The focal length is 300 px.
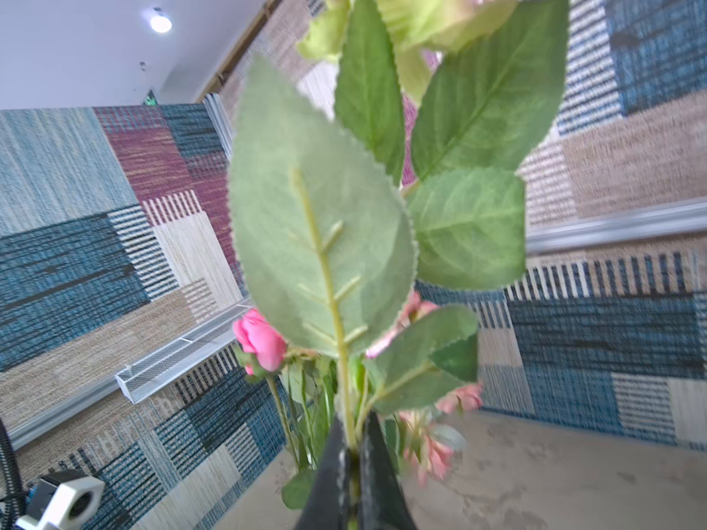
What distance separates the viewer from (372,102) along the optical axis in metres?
0.078

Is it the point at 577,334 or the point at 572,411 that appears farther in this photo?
the point at 572,411

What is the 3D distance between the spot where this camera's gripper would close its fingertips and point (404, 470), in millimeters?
202

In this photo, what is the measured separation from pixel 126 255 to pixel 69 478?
0.528 metres

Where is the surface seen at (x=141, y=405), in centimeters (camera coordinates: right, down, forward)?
(-48.7, 30.1, 68.7)

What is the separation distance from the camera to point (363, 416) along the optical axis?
8.7 cm

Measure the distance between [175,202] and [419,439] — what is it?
79.8 centimetres

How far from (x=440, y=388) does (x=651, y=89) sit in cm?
51.0

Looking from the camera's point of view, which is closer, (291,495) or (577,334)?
(291,495)

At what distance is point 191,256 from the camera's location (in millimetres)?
799

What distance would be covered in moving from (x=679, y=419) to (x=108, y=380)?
107.0 cm

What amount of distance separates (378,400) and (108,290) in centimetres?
80.1

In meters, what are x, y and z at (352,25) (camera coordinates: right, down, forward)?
(0.000, -0.056, 0.074)

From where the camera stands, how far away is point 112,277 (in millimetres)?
674

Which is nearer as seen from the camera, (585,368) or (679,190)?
(679,190)

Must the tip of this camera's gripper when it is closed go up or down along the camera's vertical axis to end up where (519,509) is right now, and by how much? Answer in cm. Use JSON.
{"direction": "down", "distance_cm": 32.7}

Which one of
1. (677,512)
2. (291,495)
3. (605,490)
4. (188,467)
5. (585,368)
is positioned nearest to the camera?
(291,495)

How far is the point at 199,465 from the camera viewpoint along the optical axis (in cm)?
75.9

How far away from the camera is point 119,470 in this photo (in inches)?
25.53

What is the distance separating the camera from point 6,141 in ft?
1.885

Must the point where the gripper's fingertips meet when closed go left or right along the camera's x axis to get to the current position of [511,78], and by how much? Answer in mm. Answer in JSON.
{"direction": "right", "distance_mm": 40}

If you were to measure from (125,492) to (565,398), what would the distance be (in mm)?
945

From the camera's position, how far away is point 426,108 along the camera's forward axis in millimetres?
85

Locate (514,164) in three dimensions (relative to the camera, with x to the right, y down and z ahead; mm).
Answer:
(43, -25, 79)

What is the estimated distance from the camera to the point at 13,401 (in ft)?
1.808

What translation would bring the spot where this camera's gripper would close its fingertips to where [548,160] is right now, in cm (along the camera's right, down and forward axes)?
(30.6, -20.3, 36.8)

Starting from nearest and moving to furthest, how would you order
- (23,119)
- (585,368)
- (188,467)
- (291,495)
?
(291,495) → (585,368) → (23,119) → (188,467)
